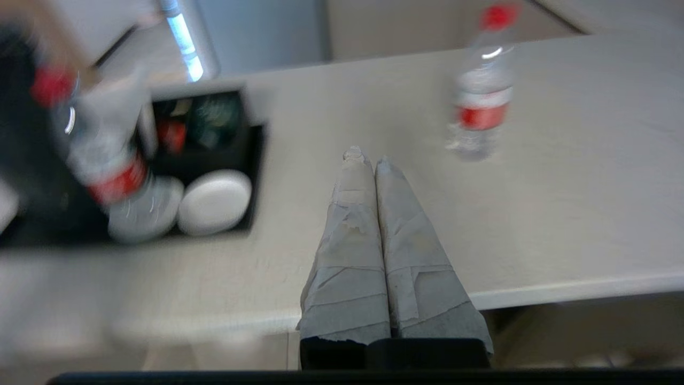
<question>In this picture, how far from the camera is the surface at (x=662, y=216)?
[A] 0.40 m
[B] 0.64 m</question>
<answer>A</answer>
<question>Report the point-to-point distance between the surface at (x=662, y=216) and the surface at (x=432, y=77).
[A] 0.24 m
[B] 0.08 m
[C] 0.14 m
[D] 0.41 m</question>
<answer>D</answer>
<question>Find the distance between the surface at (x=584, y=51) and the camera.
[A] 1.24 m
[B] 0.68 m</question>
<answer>B</answer>
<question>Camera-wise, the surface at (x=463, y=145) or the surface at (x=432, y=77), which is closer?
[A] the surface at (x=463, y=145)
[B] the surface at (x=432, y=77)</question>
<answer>A</answer>
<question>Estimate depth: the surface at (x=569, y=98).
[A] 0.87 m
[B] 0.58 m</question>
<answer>B</answer>
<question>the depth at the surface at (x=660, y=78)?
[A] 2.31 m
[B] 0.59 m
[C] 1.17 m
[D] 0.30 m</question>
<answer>B</answer>
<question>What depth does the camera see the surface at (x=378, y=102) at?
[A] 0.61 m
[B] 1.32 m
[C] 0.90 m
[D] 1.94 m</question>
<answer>A</answer>
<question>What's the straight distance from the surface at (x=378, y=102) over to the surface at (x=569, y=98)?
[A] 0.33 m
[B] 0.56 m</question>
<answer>A</answer>
